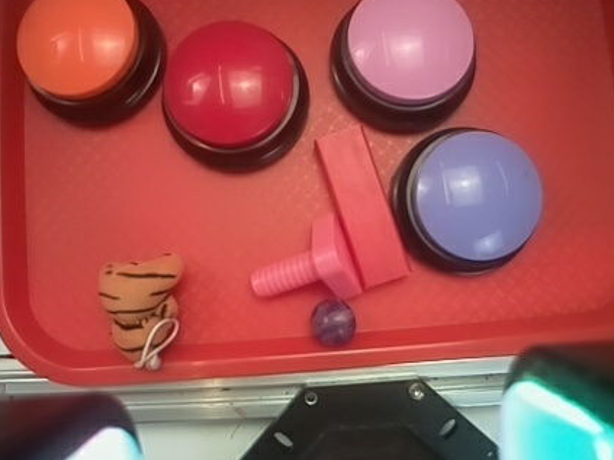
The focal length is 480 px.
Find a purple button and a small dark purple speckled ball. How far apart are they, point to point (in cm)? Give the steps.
Purple button: at (475, 198), depth ~ 25.4 cm
Small dark purple speckled ball: at (333, 321), depth ~ 26.3 cm
Gap across the image ~ 10.1 cm
Depth gap = 26.3 - 25.4 = 0.9 cm
Total distance = sqrt(gap across the image**2 + depth gap**2) = sqrt(10.1**2 + 0.9**2) = 10.1 cm
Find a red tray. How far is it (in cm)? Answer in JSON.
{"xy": [613, 115], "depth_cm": 29.5}
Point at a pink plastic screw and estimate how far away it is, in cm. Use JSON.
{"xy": [324, 264], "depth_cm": 24.4}
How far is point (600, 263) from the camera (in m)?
0.29
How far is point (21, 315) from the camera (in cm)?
27.1
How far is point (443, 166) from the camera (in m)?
0.26
